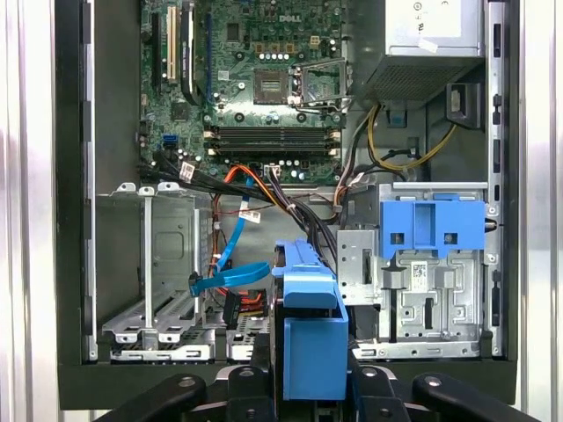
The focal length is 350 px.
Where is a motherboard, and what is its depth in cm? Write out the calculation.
Pixel: (244, 83)
Edges: (141, 89), (345, 93)
Size in pixels = √((345 - 141)² + (93 - 89)²) = 204 px
True size ≈ 24.4 cm
Depth = focal length × true size / size in pixels = 350 × 24.4 / 204 = 41.9 cm
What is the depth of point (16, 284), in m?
0.437
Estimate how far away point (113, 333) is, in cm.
27.9
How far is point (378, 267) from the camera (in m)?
0.280
